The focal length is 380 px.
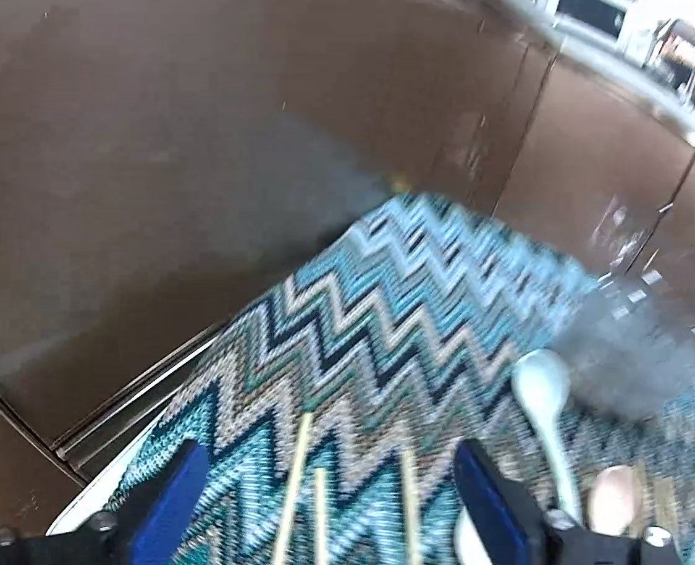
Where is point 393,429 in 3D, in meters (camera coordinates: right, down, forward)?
(0.030, 0.094, 0.232)

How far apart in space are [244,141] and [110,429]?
9.50 inches

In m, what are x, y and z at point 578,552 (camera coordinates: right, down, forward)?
(0.049, 0.052, 0.052)

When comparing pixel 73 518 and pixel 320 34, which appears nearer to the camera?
pixel 73 518

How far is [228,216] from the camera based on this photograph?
10.31 inches

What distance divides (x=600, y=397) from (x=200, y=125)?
0.362 metres

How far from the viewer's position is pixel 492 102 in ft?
1.932

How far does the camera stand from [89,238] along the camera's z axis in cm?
17.4

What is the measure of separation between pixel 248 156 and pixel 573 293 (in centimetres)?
38.8

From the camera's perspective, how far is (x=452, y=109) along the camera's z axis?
472 mm

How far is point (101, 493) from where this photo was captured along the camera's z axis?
0.161 meters

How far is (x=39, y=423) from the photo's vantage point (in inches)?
7.33

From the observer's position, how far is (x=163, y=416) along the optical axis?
0.675 ft

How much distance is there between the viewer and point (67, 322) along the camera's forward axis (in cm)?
18.3

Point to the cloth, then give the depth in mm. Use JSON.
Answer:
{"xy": [368, 308], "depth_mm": 312}

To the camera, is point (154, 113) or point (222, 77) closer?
point (154, 113)

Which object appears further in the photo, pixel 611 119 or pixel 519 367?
pixel 611 119

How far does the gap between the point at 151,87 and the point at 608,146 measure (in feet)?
3.481
